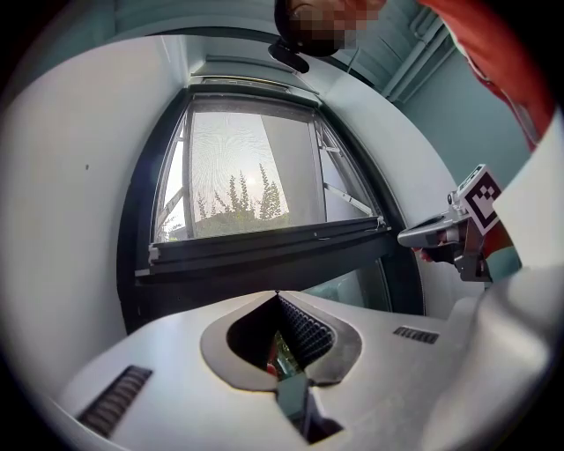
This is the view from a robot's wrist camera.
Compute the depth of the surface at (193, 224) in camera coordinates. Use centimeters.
49.9 centimetres

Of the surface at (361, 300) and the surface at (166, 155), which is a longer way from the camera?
the surface at (361, 300)

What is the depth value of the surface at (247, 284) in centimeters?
22.3 centimetres

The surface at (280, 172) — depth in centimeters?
65.4 centimetres

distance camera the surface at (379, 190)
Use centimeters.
44.2 centimetres

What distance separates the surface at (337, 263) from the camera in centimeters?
29.5 centimetres

